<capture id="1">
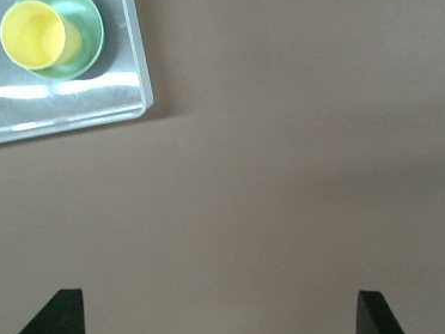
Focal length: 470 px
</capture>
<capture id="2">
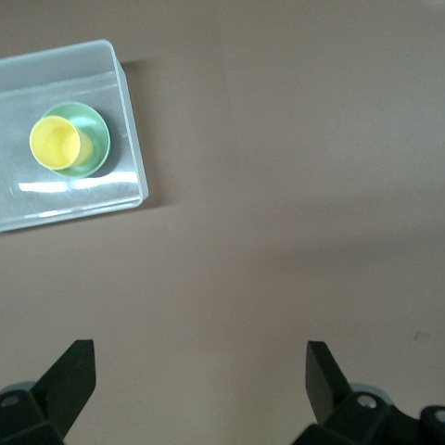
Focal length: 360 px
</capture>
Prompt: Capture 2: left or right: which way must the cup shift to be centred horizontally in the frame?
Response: Right

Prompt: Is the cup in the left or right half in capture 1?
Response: Left

